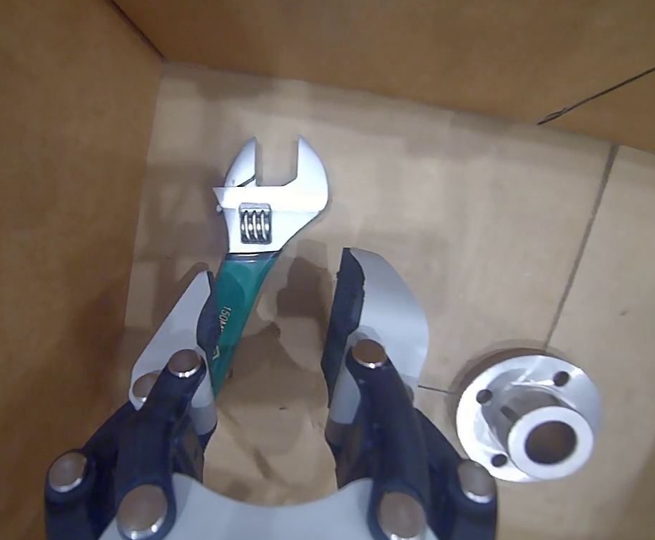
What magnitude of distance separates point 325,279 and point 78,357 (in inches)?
3.75

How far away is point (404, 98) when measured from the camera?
12.8cm

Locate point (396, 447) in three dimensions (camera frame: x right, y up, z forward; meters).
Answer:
(0.013, -0.035, 0.068)

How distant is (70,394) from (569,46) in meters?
0.176

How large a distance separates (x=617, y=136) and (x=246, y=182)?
132 mm

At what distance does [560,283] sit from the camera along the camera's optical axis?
140mm

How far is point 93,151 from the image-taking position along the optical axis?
0.317ft

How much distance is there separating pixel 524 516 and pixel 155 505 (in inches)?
6.70

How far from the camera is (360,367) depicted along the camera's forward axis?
0.279 feet

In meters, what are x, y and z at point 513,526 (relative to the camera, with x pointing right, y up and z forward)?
(0.084, -0.116, 0.154)

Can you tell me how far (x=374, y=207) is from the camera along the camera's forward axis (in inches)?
5.33

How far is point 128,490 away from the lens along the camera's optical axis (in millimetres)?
54

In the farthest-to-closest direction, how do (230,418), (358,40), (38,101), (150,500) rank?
(230,418), (358,40), (38,101), (150,500)

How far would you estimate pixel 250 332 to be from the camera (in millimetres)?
142

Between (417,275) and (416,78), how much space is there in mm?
69

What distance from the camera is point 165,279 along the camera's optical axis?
137mm

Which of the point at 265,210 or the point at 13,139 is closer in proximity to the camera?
the point at 13,139

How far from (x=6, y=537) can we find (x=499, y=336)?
7.22 inches

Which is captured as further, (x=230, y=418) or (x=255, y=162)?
(x=230, y=418)

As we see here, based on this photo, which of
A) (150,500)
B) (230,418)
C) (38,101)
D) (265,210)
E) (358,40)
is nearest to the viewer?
(150,500)

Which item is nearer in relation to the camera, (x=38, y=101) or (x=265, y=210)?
(x=38, y=101)

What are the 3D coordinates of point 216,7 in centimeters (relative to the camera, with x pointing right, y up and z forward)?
(-2.9, 7.0, 8.7)

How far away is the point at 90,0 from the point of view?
8.2cm
